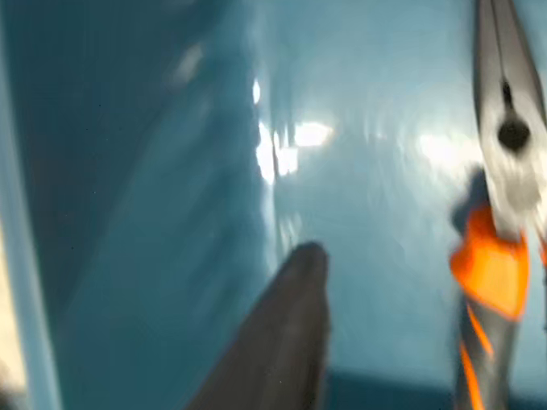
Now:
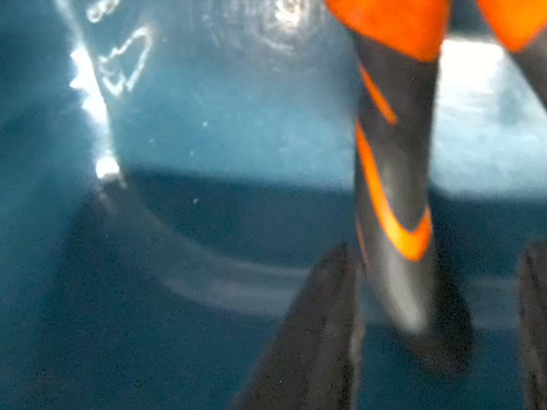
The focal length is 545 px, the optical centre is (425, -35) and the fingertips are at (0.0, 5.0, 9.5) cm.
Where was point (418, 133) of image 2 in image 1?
[507, 360]
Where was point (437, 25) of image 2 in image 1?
[522, 296]
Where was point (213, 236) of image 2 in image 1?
out of view
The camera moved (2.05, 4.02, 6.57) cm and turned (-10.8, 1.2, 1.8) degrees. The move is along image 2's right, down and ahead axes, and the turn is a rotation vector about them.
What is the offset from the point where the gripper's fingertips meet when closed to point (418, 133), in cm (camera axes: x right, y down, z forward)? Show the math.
In image 1: (507, 360)
Lens distortion: small, but non-square pixels can throw off triangulation
Estimated depth ≈ 9.2 cm
Right of the camera = (x − centre x) × depth / focal length = (418 − 425) × 9.2 / 545 = -0.1 cm
Down from the camera = (y − centre y) × depth / focal length = (133 − (-35)) × 9.2 / 545 = 2.8 cm
Offset = (right, down, depth) − fingertips = (-0.1, 2.8, 9.2) − (0.0, 5.0, 9.5) = (-0.1, -2.2, -0.3) cm
Would closing now pinch that exact spot? no
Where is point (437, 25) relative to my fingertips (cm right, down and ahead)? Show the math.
In image 1: (522, 296)
Lens distortion: small, but non-square pixels can throw off triangulation
Estimated depth ≈ 8.5 cm
Right of the camera = (x − centre x) × depth / focal length = (437 − 425) × 8.5 / 545 = 0.2 cm
Down from the camera = (y − centre y) × depth / focal length = (25 − (-35)) × 8.5 / 545 = 0.9 cm
Offset = (right, down, depth) − fingertips = (0.2, 0.9, 8.5) − (0.0, 5.0, 9.5) = (0.2, -4.1, -1.0) cm
Would closing now pinch that exact spot? no
